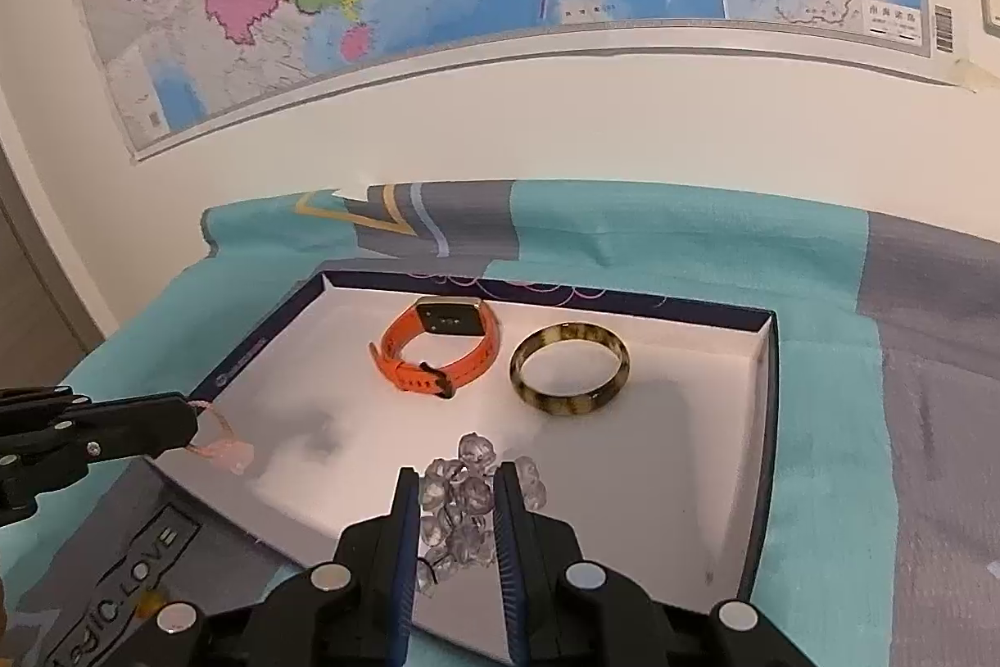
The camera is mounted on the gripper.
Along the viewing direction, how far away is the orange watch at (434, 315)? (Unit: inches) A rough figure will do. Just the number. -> 12
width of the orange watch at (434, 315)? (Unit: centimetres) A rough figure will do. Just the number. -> 7
